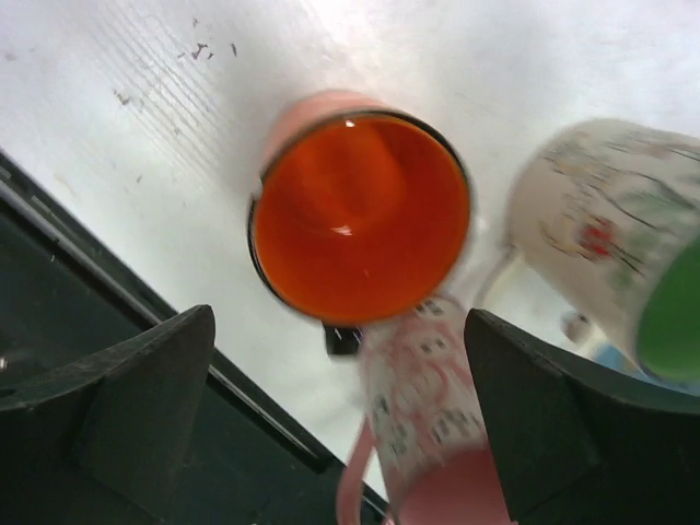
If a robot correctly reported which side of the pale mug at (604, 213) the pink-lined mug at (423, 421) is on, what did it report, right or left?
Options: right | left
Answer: left
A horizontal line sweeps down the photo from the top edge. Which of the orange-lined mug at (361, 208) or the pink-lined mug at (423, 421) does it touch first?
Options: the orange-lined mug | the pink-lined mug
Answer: the orange-lined mug
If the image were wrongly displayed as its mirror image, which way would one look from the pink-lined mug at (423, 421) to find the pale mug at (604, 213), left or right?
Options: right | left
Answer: left
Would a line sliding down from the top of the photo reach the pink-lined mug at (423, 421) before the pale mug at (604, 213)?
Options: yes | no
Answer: no
